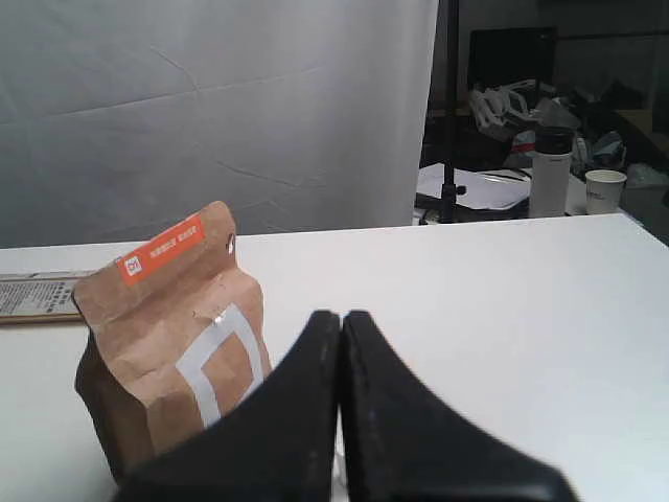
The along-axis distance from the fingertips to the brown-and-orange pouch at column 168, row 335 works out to 16.2 cm.
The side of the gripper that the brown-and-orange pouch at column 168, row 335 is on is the left.
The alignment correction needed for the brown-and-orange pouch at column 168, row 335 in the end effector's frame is 9.6 cm left and 9.0 cm down.
